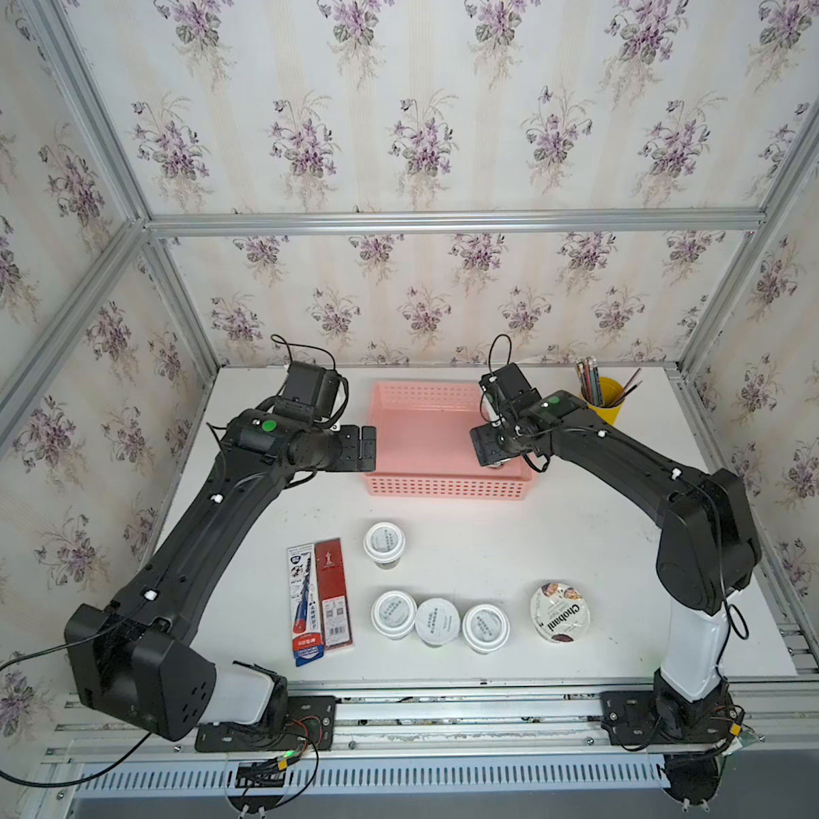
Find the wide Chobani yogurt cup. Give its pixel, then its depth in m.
(560, 612), 0.808 m
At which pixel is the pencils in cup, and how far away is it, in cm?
(588, 371), 99.8 cm
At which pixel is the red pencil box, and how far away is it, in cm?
(335, 610), 84.3 cm
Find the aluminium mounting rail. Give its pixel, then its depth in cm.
(478, 725), 76.0 cm
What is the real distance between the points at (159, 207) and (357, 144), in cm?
39.9
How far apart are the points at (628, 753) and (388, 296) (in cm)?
93.6
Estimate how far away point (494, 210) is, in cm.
98.0
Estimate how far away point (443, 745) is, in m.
0.73
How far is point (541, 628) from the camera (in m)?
0.79
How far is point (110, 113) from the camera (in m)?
0.82
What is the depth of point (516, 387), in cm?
72.2
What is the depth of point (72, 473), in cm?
79.8
